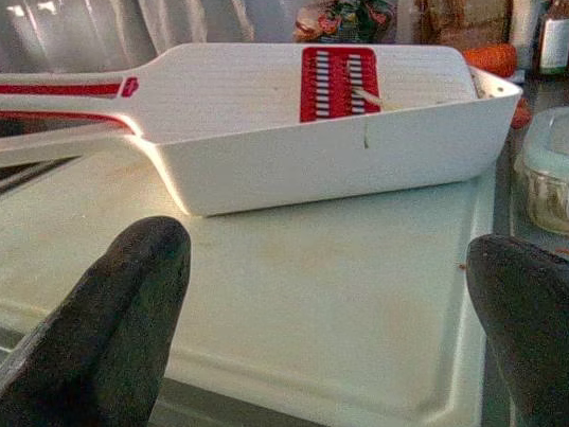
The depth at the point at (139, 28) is 29.8 inches.
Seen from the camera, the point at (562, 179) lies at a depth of 8.0 inches.
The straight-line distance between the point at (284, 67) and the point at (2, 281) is 7.8 inches.
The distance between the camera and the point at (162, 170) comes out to 9.0 inches.
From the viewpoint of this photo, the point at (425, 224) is 8.2 inches away.
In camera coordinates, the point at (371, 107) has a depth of 9.9 inches.
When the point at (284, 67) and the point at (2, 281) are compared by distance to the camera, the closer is the point at (2, 281).
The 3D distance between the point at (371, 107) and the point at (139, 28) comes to 25.3 inches.
